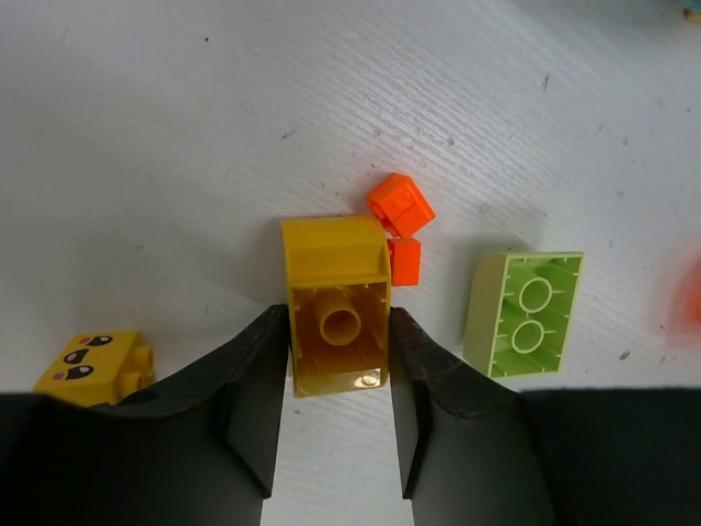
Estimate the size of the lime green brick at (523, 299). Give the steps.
Physical size ≈ 4.5 cm
Edge pixels: (513, 375), (530, 253)
Size in pixels = √((530 - 513)² + (375 - 253)²) = 123 px
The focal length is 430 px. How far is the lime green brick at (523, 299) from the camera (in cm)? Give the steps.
Distance from the camera = focal length × physical size / size in pixels = 430 × 4.5 / 123 = 15.7 cm
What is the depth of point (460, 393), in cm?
7.3
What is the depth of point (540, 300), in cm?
15.1
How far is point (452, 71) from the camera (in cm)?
14.1
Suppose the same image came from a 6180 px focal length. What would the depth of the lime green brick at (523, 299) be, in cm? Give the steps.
Distance from the camera = focal length × physical size / size in pixels = 6180 × 4.5 / 123 = 226.1 cm
